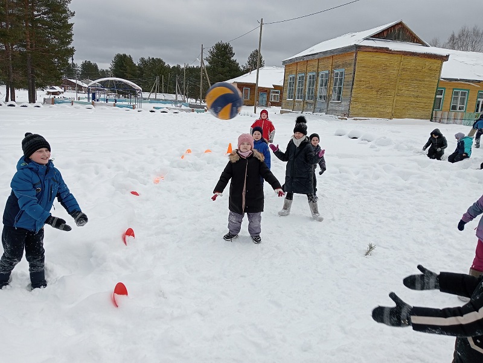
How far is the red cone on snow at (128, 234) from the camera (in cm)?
469.1
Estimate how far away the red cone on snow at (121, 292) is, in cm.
337.5
